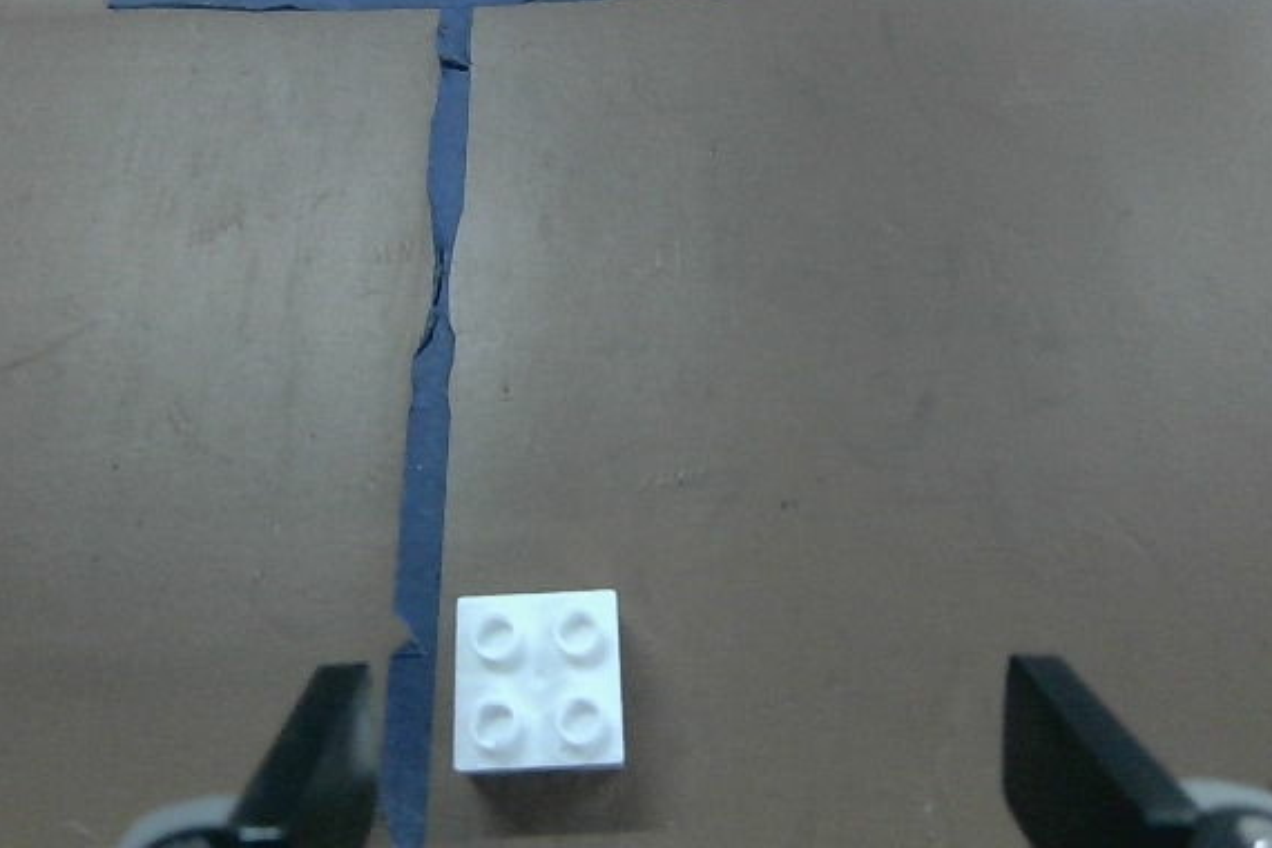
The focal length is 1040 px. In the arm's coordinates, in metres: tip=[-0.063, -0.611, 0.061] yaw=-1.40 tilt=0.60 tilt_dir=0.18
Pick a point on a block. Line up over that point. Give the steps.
Block: at (536, 657)
Going straight down, the gripper lands at: (672, 729)
Offset right in the picture ≈ -0.025 m
Offset up in the picture ≈ 0.011 m
Picture right, in the arm's axes = (cos(yaw), sin(yaw)) = (cos(-1.40), sin(-1.40)) = (0.170, -0.985)
Picture up, in the arm's axes = (-sin(yaw), cos(yaw)) = (0.985, 0.170)
Move = offset right × picture right + offset up × picture up = -0.025 × (0.170, -0.985) + 0.011 × (0.985, 0.170) = (0.007, 0.026) m
New position = tip + move = (-0.063, -0.611) + (0.007, 0.026) = (-0.056, -0.585) m
Distance to move = √(0.007² + 0.026²) = 0.027 m
Lined up before the move (within 0.02 m)? 0.027 ≥ 0.02, so no
